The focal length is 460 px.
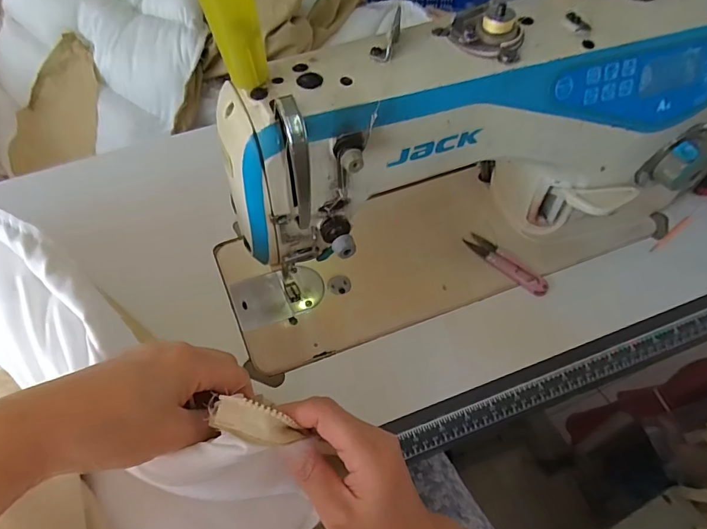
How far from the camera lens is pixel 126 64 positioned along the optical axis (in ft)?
2.26

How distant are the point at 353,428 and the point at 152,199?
64.8 cm

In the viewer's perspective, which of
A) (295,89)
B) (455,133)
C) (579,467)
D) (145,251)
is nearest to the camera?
(295,89)

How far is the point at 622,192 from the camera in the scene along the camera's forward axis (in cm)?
44.5

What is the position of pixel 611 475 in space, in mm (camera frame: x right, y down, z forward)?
(497, 413, 888)

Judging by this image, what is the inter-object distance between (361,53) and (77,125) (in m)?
0.60

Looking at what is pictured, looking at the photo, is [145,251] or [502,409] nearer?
[502,409]

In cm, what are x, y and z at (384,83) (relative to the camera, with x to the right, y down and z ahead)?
(1.8, -11.7, 32.2)

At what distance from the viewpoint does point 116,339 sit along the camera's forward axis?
0.892 ft

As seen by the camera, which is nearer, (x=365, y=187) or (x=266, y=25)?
(x=365, y=187)

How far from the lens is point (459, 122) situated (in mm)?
348

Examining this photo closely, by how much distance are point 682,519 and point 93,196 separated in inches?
37.81

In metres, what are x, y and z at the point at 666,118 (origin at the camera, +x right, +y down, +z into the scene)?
(0.244, -0.112, 0.397)

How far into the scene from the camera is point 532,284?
48.4cm

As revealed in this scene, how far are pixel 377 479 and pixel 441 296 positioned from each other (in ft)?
0.87

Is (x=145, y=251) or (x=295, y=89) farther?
(x=145, y=251)

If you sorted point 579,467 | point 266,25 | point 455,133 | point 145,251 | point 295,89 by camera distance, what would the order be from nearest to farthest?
point 295,89
point 455,133
point 266,25
point 145,251
point 579,467

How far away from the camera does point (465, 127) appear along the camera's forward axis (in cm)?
35.5

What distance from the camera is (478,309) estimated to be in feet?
1.59

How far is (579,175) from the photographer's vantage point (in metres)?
0.43

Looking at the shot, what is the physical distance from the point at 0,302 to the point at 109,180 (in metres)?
0.51

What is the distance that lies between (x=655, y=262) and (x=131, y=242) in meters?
0.75

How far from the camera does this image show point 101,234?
748 mm
